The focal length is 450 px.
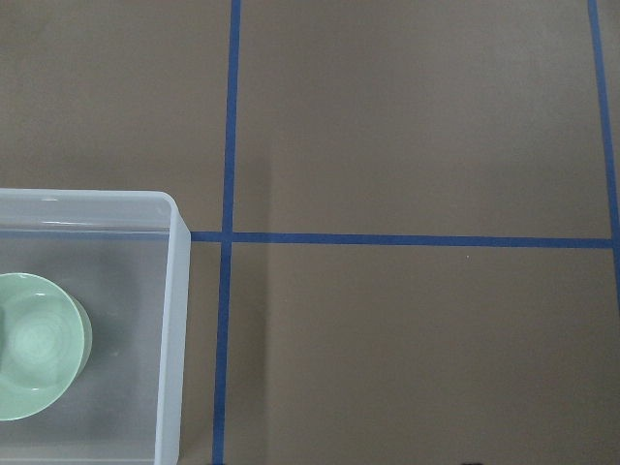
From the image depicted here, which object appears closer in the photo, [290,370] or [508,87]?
[290,370]

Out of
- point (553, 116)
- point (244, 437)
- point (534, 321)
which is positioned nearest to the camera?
point (244, 437)

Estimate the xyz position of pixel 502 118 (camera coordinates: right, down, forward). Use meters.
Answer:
(0.204, -0.124, 0.479)

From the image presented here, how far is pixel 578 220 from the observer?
0.467 metres

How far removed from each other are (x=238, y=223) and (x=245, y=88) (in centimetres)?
14.2

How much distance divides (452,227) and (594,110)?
209 mm

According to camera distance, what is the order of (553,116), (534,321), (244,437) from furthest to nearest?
(553,116) > (534,321) > (244,437)

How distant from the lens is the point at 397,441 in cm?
42.4

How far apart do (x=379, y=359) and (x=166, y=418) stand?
0.657 ft

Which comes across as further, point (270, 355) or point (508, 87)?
point (508, 87)

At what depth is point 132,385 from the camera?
0.417m

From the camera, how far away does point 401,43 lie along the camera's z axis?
0.486 metres

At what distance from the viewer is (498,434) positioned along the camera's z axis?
1.412ft

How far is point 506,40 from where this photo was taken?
19.44 inches

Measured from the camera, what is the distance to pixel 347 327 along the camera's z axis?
1.434 feet

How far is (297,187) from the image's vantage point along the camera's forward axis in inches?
17.91

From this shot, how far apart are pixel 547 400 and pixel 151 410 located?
37.8 centimetres

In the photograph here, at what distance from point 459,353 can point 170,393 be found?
269mm

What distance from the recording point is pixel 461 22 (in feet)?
1.620

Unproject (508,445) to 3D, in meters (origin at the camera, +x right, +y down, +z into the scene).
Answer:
(0.189, 0.201, 0.429)

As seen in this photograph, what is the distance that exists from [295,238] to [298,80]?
0.167m

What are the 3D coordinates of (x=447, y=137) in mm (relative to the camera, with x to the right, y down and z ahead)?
(143, -103, 473)
